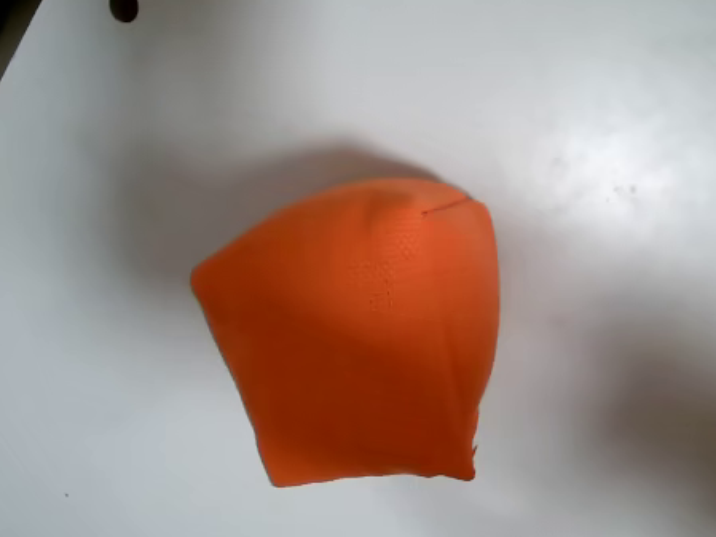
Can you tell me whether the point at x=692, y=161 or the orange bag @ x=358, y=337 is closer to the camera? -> The orange bag @ x=358, y=337 sits closer.
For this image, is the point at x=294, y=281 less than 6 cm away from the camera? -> No.
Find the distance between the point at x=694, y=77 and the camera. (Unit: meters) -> Looks like 0.141 m.
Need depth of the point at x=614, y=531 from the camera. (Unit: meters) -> It's about 0.182 m away.
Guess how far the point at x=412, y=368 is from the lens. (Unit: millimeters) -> Around 107 mm.
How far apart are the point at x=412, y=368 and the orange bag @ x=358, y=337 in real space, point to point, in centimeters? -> The distance is about 1.2 cm.
